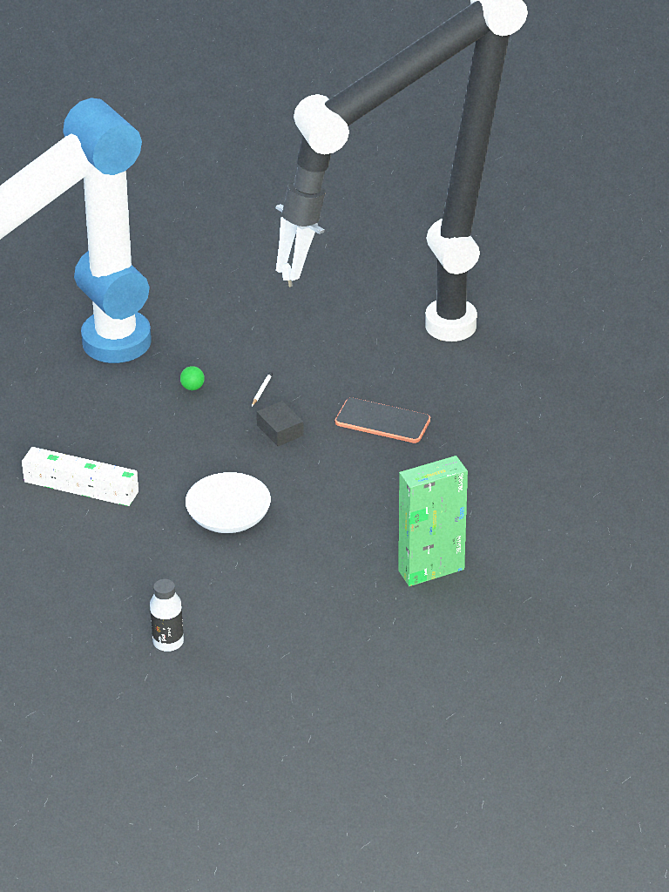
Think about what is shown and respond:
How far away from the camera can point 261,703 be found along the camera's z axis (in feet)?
11.218

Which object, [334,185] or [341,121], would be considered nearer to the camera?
[341,121]

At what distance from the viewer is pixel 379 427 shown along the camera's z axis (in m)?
3.875

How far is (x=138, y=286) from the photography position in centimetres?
395.5

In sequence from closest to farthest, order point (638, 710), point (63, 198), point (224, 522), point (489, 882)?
1. point (489, 882)
2. point (638, 710)
3. point (224, 522)
4. point (63, 198)

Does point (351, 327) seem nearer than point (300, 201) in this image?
No

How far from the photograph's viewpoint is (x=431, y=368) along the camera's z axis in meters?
4.005

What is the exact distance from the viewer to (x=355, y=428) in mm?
3879

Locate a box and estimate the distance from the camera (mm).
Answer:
[80,476], 3741 mm

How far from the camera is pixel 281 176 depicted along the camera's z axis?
4.448 meters

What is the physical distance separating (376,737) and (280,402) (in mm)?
724

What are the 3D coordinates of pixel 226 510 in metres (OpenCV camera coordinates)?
(-0.167, 0.099, 3.731)

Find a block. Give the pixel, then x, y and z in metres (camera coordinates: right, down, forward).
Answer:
[280, 423], at (-0.087, -0.036, 3.851)

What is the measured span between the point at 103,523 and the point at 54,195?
532mm

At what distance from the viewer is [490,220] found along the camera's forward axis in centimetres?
433.1

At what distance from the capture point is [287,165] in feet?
14.680

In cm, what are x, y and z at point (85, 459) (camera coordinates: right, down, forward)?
(-38.9, 2.1, 376.5)

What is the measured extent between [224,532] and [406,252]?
2.668 feet

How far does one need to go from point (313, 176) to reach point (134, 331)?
0.458 m
